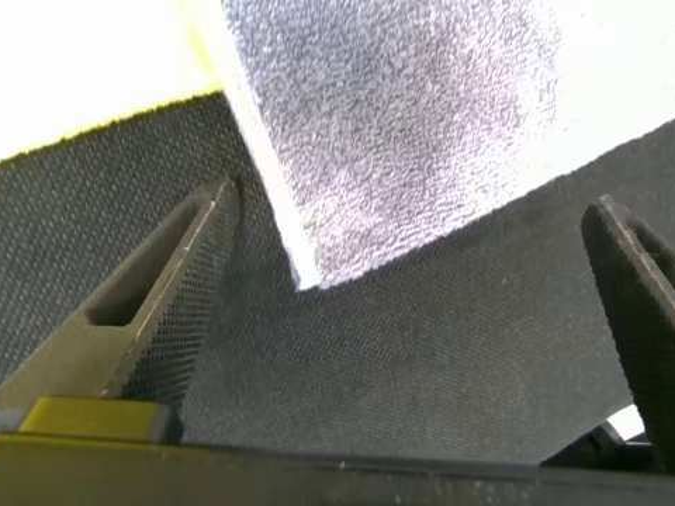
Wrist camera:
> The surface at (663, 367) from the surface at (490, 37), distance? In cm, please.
9.5 centimetres
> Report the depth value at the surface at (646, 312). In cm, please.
8.8 centimetres
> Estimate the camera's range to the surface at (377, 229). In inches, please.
5.2 inches
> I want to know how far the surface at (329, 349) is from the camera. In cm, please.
14.4 centimetres
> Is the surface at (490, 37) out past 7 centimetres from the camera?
yes
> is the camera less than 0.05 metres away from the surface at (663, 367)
no
